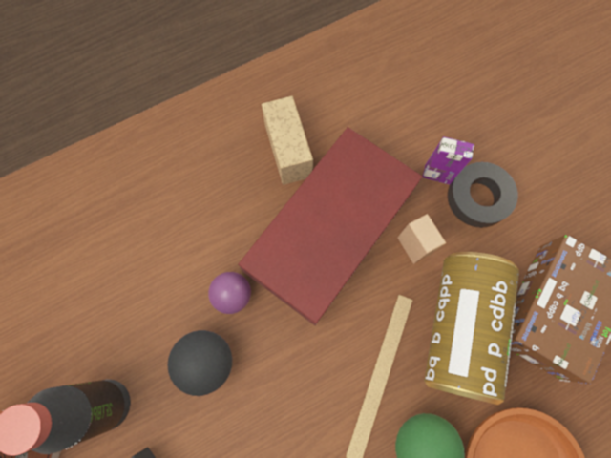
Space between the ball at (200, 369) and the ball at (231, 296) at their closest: 19 mm
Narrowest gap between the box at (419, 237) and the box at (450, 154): 58 mm
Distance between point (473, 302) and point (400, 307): 78 mm
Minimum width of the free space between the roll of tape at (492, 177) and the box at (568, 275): 45 mm
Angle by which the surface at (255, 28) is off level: 0°
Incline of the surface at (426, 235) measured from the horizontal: 0°
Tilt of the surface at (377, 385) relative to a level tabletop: 0°
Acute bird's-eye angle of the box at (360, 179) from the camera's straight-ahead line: 36°
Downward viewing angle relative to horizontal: 75°
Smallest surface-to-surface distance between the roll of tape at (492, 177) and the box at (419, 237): 45 mm
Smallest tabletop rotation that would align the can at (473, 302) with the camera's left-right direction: 76°
